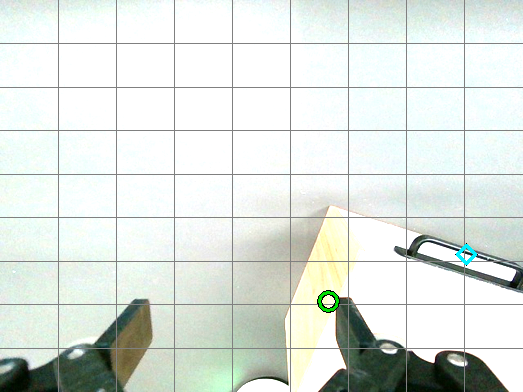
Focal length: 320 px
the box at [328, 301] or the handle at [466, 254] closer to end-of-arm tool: The box
